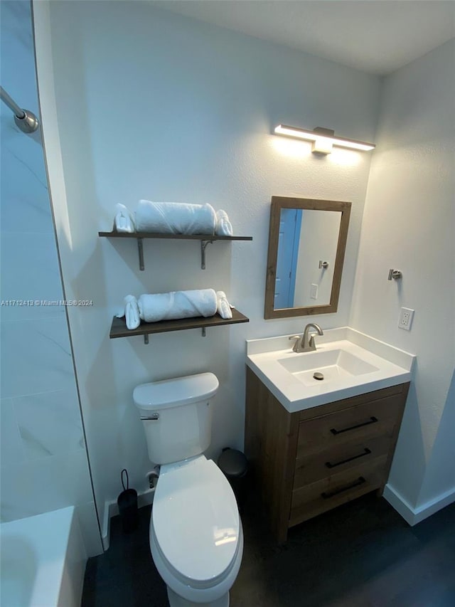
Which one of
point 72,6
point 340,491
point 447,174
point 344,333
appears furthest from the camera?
point 344,333

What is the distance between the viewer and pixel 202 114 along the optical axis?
119 centimetres

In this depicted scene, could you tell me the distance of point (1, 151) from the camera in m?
0.82

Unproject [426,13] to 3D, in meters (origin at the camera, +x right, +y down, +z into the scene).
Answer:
(0.81, -1.18, 1.03)

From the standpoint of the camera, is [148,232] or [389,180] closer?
[148,232]

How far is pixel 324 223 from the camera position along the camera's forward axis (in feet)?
5.13

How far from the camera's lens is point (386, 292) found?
153cm

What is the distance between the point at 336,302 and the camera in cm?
171

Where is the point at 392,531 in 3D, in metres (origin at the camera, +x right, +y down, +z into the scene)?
(0.94, 1.29, 1.43)

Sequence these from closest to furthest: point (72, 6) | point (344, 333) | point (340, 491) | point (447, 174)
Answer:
1. point (72, 6)
2. point (447, 174)
3. point (340, 491)
4. point (344, 333)

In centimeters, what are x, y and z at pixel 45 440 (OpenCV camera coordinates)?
(-77, 58, 106)

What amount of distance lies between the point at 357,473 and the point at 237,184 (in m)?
1.73

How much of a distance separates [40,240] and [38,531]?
1210 mm

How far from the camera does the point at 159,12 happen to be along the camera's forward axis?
1.05m

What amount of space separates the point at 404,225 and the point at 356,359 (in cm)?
82

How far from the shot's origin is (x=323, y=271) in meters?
1.64

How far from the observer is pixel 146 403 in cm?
121

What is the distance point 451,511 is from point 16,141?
2835 mm

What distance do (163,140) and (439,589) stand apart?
2463mm

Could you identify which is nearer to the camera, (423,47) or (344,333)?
(423,47)

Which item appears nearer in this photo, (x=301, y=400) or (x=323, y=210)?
(x=301, y=400)

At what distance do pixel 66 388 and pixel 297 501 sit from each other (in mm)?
1253

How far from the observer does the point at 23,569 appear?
99 cm
